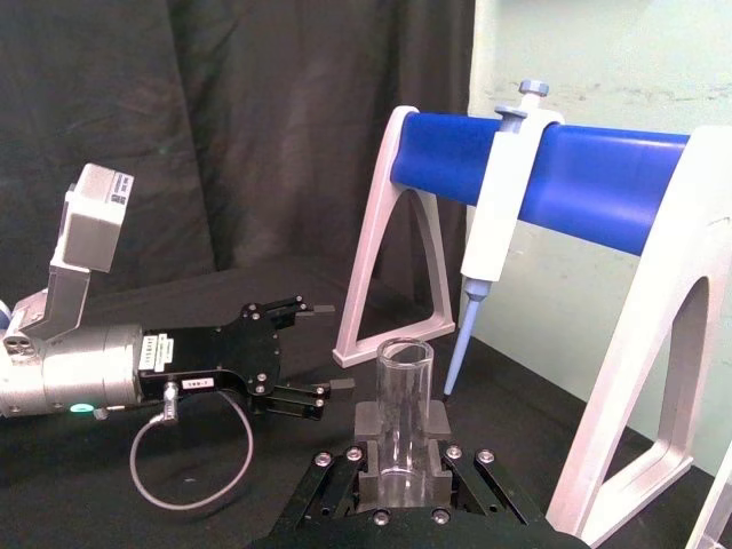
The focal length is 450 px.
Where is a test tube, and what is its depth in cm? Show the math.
Pixel: (403, 357)
Opposite edges: (381, 422), (426, 422)
Size in the image = 426 − 381 = 45 px
True size ≈ 1.4 cm
Distance = focal length × true size ÷ size in the image = 450 × 1.4 ÷ 45 = 14.0 cm
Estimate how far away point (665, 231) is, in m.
0.239
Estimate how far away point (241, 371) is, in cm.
32.2
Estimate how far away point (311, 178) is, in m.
0.788
